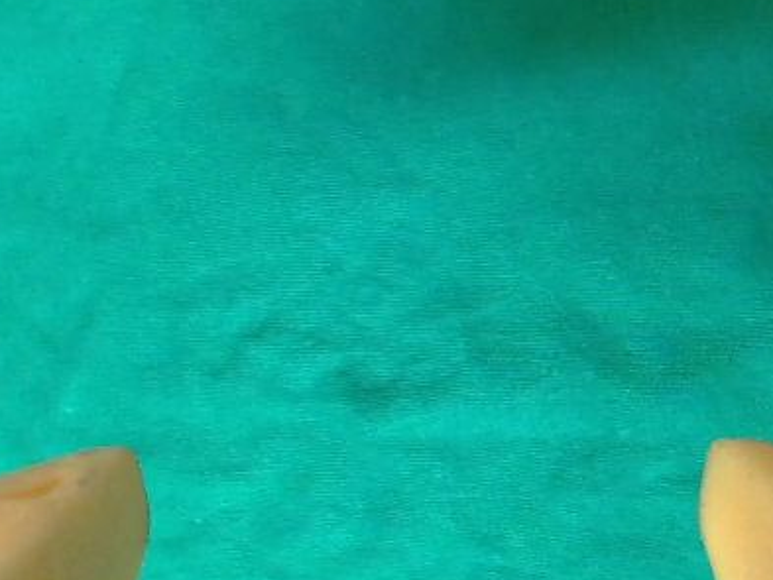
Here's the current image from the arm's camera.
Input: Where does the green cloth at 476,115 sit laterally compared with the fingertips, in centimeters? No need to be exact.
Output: right 1
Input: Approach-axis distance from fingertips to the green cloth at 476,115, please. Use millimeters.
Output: 62
